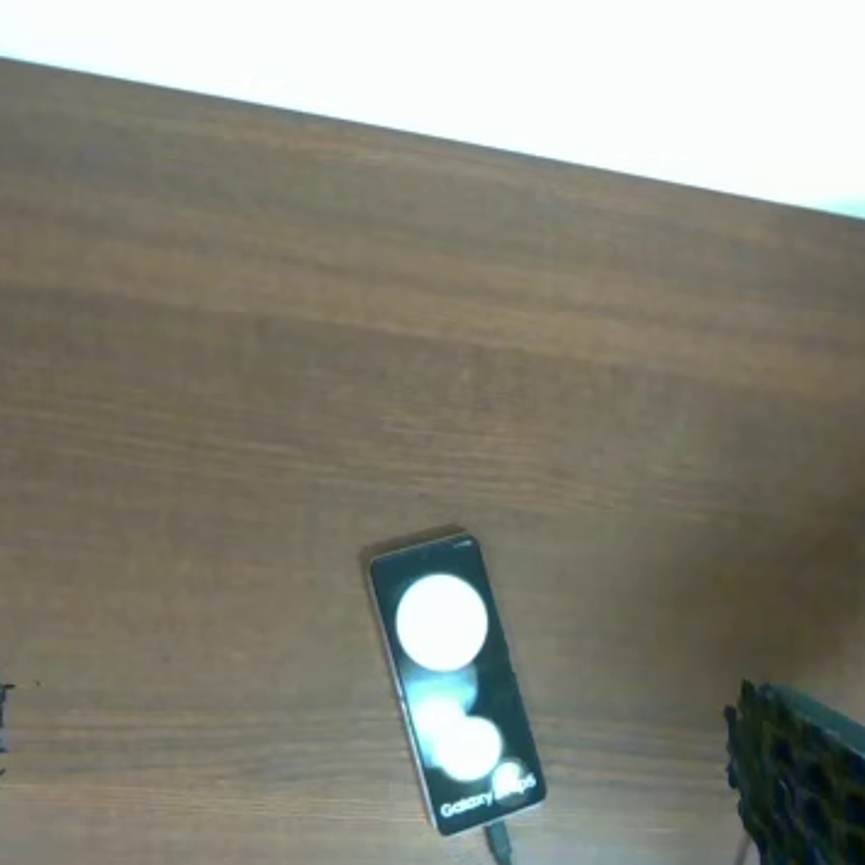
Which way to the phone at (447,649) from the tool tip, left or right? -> Relative to the gripper, the phone at (447,649) is on the right.
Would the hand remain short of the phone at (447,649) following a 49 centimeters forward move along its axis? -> No
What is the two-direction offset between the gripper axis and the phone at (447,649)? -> To center the phone at (447,649) on the tool axis, the gripper moves 3.9 centimeters right and 24.8 centimeters down.
